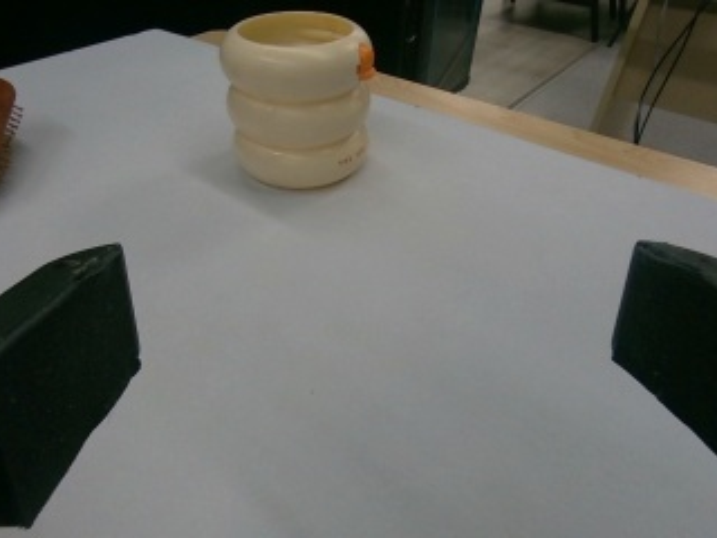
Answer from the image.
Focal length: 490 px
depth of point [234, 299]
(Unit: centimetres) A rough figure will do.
27 cm
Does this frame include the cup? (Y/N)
Y
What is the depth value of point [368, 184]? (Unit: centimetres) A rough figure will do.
36 cm
